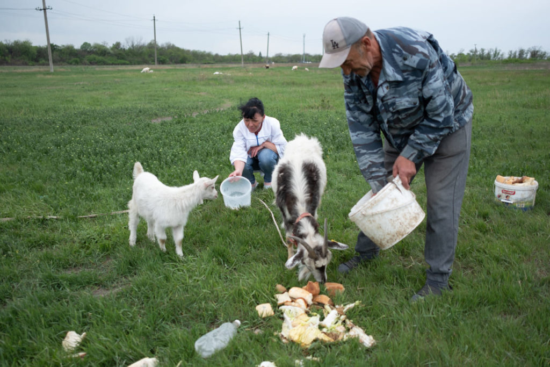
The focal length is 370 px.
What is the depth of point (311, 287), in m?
3.781
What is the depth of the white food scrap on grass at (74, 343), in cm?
326.0
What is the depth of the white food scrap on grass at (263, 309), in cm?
355.5
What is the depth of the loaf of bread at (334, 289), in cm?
383.2
